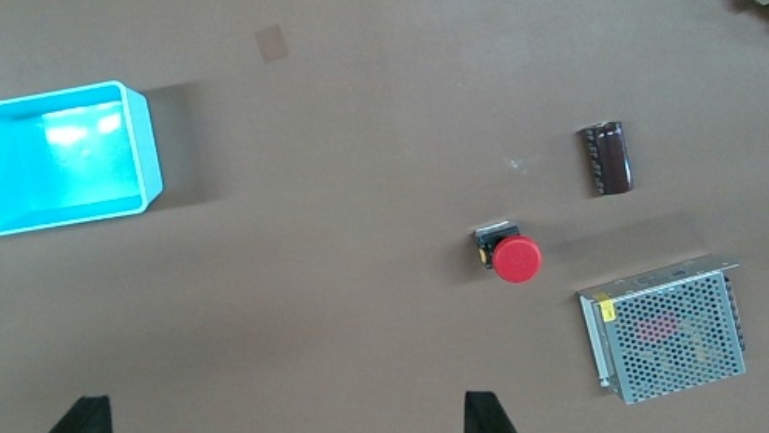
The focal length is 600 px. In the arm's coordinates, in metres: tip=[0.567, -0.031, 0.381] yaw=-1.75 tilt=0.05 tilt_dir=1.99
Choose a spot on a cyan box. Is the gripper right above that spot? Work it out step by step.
Cyan box: pixel (64, 215)
Spot straight below the gripper: (336, 199)
Gap right in the picture ≈ -0.238 m
Gap up in the picture ≈ -0.004 m
Picture right, in the arm's axes = (cos(yaw), sin(yaw)) = (cos(-1.75), sin(-1.75)) = (-0.178, -0.984)
Picture up, in the arm's axes = (-sin(yaw), cos(yaw)) = (0.984, -0.178)
Move = gap right · picture right + gap up · picture up = -0.238 · (-0.178, -0.984) + (-0.004) · (0.984, -0.178) = (0.038, 0.235) m
Target = tip + move = (0.567, -0.031) + (0.038, 0.235) = (0.605, 0.204) m
Distance to move = √(0.038² + 0.235²) = 0.238 m
Lined up (within 0.02 m)? 0.238 ≥ 0.02, so no
